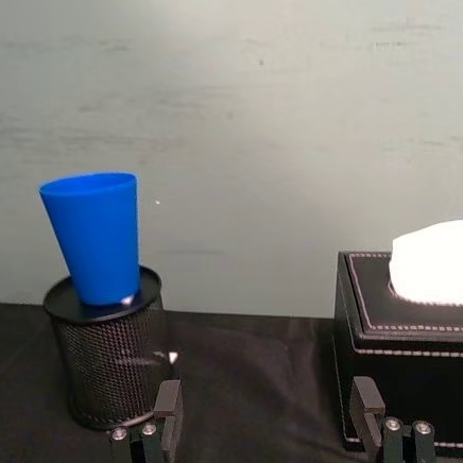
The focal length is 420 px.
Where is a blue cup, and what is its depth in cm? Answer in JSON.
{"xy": [98, 236], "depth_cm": 26.4}
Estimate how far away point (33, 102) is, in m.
0.667
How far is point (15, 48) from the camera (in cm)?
63.6
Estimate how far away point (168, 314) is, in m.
0.450
